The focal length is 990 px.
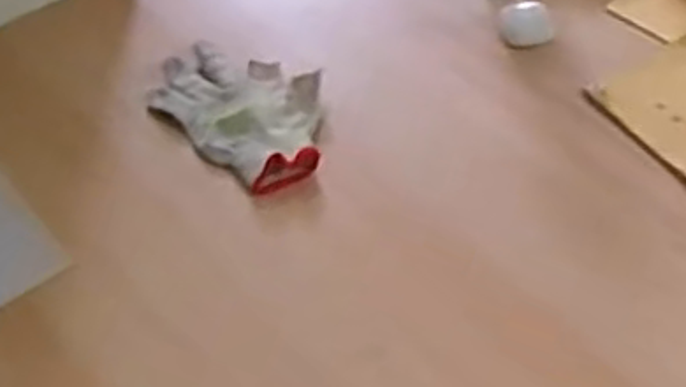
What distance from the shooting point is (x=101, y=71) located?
3.512ft

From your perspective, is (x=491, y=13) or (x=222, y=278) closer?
(x=222, y=278)

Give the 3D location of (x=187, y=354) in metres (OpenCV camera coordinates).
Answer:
(-0.113, 0.117, 0.735)

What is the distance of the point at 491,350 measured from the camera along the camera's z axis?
745 mm

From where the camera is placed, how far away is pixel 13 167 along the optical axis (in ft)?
3.443

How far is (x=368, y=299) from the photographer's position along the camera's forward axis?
0.778m

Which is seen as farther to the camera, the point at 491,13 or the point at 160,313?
the point at 491,13

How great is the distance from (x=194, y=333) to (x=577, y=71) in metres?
0.432

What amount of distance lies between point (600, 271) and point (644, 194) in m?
0.090

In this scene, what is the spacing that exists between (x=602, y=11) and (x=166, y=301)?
1.715 feet

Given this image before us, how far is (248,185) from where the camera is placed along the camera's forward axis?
33.32 inches

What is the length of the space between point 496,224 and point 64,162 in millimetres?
497

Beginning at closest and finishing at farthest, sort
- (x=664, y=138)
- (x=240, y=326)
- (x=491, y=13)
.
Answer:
1. (x=240, y=326)
2. (x=664, y=138)
3. (x=491, y=13)

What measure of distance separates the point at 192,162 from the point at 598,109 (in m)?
0.365

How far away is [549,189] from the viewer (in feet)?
2.746

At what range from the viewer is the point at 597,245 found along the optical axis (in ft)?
2.607

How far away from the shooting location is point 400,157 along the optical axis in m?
0.865

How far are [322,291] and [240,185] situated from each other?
128 millimetres

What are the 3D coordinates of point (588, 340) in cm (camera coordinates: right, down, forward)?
(18.5, 11.1, 74.1)

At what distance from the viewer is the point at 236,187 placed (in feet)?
2.772

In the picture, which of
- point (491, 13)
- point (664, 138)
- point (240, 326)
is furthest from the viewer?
point (491, 13)

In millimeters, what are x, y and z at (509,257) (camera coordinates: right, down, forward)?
(134, 52, 797)
